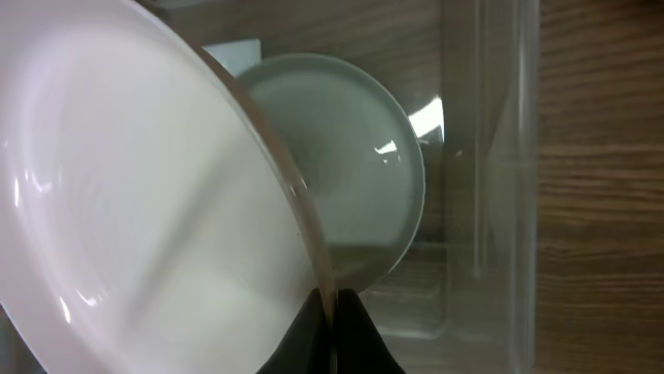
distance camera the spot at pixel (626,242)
About 9.0 inches
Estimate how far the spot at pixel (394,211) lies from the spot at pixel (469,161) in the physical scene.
About 2.6 inches
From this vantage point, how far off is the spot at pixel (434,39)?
About 9.9 inches
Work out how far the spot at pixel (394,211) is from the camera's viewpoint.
About 10.2 inches
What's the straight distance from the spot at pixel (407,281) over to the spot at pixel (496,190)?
About 3.8 inches
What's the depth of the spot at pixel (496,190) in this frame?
About 9.7 inches
